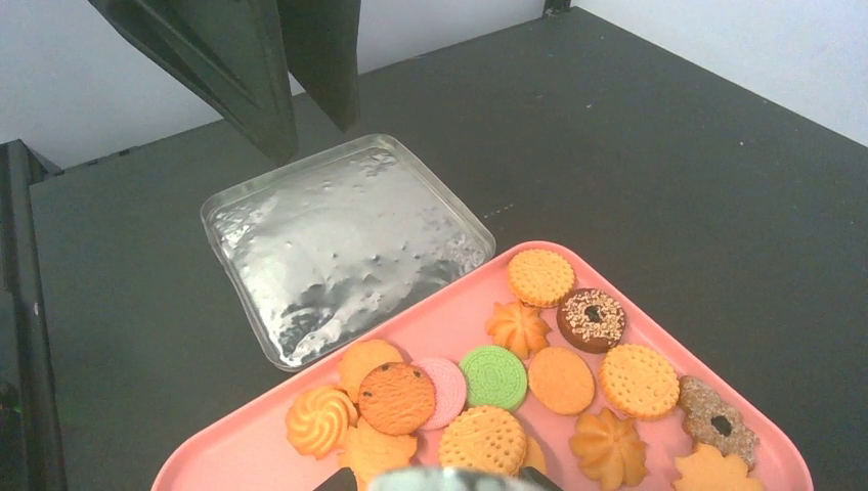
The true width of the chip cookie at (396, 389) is four centimetres.
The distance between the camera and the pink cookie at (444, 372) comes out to twenty-seven centimetres.
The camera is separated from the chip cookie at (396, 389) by twenty-five centimetres.
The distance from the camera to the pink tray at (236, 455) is twenty-five centimetres.
